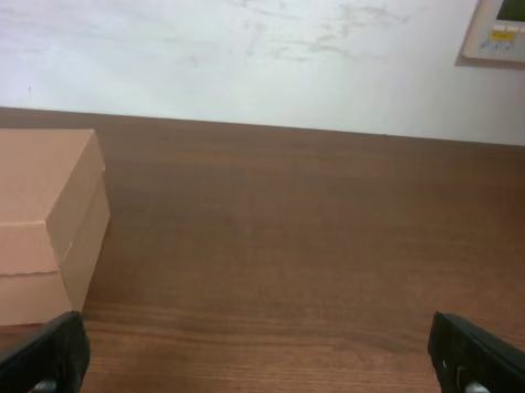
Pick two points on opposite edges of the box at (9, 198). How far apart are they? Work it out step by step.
Actual size ≈ 15.6 cm
Edge pixels: (9, 130), (9, 323)
Apparent size = 323 − 130 = 193 px
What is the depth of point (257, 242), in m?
0.37
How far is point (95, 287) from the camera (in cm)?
30.7
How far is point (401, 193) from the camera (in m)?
0.48
